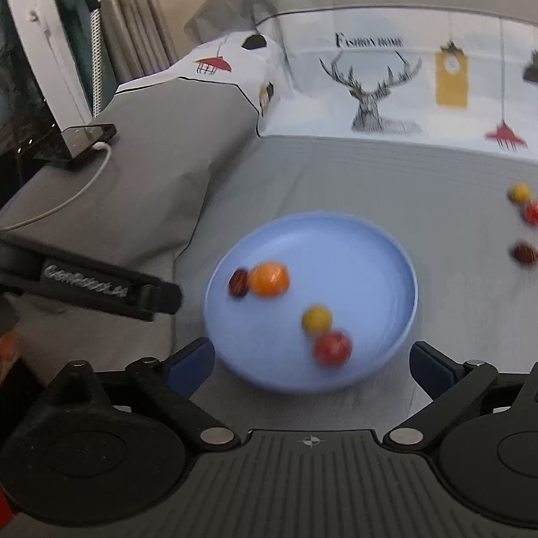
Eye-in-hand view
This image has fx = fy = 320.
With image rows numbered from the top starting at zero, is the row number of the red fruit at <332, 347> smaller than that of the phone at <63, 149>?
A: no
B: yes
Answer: A
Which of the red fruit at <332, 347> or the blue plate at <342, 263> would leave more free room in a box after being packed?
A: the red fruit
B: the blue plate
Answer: A
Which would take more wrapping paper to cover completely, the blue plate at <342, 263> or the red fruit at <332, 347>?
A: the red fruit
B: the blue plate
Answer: B
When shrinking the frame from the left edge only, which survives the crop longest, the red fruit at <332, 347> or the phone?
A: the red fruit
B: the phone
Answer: A
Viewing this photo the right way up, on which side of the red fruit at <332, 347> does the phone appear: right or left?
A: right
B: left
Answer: B
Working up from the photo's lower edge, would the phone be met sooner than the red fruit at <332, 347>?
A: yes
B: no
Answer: B
